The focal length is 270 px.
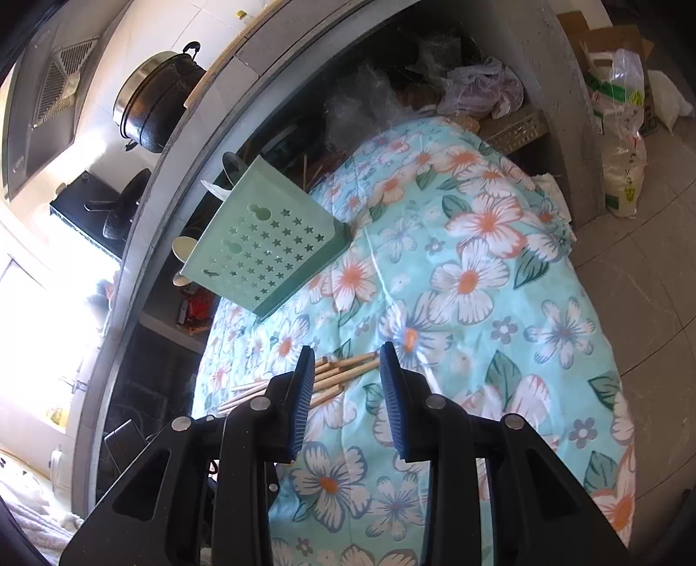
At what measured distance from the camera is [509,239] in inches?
6.66

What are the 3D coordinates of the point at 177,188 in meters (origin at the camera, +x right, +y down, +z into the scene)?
(-0.310, -0.183, 0.399)

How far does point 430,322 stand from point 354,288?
89 mm

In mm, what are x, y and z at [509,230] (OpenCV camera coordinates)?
(124, -43, 172)

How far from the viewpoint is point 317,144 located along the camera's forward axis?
779 millimetres

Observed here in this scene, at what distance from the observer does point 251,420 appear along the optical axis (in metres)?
0.07

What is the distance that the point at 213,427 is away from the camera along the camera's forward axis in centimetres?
7.3

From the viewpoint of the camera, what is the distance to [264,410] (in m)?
0.07

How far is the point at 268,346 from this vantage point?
12.54 inches

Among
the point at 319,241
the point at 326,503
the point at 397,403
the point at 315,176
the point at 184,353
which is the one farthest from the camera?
the point at 184,353

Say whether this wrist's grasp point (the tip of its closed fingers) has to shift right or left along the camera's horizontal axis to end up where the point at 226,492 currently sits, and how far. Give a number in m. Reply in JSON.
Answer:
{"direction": "left", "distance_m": 0.028}

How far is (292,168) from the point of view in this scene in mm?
748

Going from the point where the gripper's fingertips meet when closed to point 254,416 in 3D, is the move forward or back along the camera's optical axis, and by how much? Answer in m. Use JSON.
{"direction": "back", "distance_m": 0.058}

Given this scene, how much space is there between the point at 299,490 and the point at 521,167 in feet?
2.12

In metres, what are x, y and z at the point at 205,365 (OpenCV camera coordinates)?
(-0.263, 0.146, 0.441)

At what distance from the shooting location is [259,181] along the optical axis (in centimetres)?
23.9

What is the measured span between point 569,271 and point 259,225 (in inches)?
11.31

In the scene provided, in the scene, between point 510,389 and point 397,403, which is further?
point 510,389

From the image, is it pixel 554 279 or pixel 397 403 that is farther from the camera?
pixel 554 279

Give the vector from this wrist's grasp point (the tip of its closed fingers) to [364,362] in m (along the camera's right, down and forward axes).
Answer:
(0.014, 0.021, 0.072)

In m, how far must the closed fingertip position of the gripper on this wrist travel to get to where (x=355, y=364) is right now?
0.08

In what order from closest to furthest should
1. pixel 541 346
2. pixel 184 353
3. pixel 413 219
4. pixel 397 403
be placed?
pixel 397 403 < pixel 541 346 < pixel 413 219 < pixel 184 353

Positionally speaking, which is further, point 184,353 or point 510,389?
point 184,353

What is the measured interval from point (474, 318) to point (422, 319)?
4.0 cm

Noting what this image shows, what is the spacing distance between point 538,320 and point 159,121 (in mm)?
757

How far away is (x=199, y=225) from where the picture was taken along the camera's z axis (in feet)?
3.74

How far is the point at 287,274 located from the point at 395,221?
0.15 m
